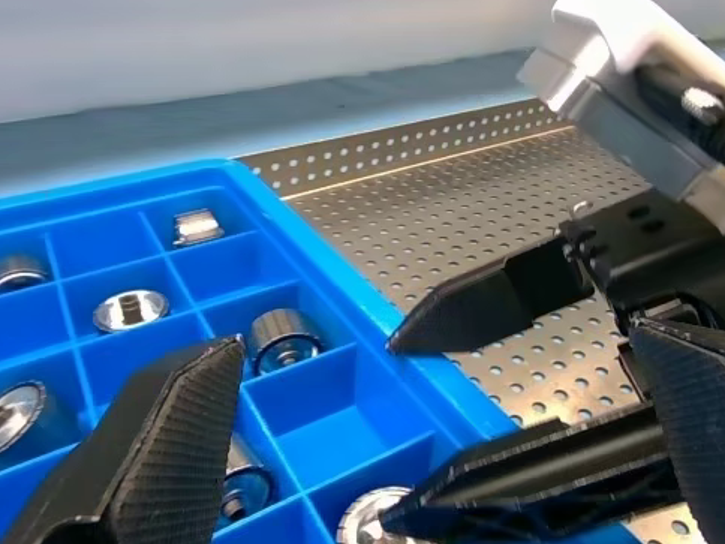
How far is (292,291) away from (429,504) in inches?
6.19

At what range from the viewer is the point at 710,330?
0.288 ft

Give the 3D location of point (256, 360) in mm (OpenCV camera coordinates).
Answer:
(-44, 38, 250)

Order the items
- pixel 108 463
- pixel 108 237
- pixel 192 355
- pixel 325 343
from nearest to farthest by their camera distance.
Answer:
1. pixel 108 463
2. pixel 192 355
3. pixel 325 343
4. pixel 108 237

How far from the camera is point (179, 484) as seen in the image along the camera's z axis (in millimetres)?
76

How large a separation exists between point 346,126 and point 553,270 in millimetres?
431

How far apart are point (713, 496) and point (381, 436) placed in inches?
6.83

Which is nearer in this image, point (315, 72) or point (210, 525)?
point (210, 525)

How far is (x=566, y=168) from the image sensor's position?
1.727ft

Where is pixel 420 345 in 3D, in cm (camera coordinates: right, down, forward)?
(2.0, 2.5, 20.2)

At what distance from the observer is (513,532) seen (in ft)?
0.452

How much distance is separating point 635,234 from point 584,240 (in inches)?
0.59

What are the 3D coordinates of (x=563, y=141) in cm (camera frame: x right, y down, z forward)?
(19.9, -12.8, 57.1)

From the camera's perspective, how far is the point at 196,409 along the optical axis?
84 millimetres

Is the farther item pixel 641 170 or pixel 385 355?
pixel 385 355

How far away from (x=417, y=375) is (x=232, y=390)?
115 millimetres

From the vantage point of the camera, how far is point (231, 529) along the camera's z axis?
6.86 inches

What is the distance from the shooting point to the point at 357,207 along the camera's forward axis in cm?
45.5

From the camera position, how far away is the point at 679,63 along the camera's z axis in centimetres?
10.9

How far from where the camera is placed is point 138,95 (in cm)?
59.1

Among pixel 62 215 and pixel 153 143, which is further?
pixel 153 143

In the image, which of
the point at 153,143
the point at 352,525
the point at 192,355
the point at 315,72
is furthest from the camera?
the point at 315,72

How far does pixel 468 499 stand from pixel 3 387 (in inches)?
7.48
